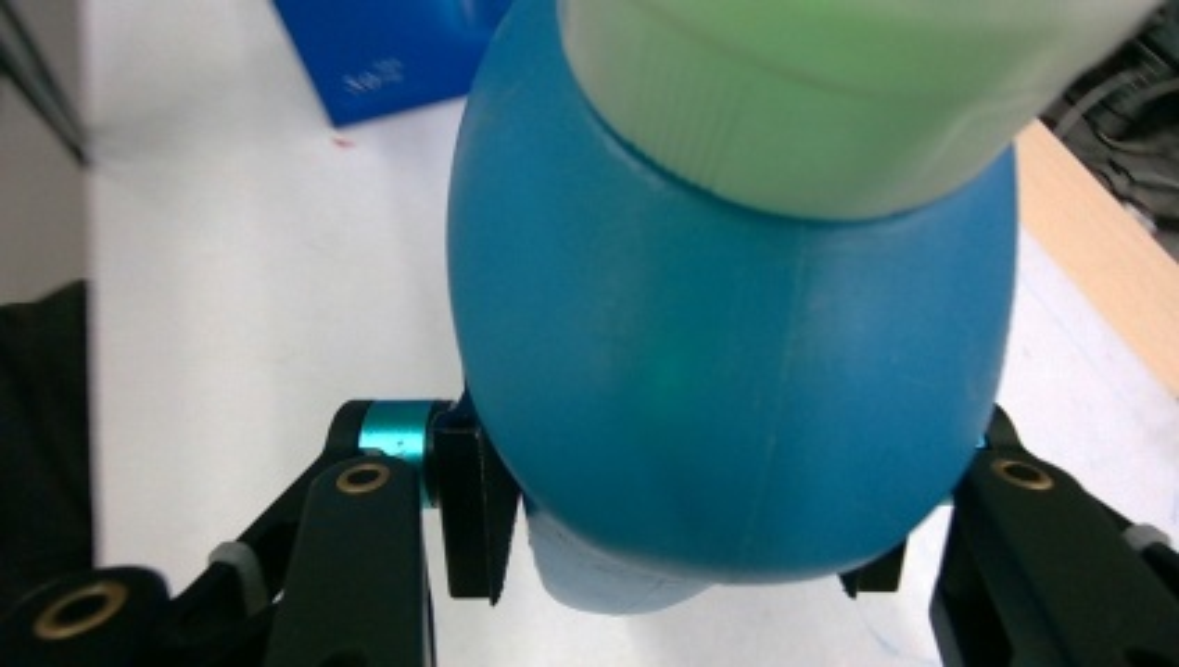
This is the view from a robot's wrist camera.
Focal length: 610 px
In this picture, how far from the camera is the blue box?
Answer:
Looking through the camera, the blue box is about 339 millimeters away.
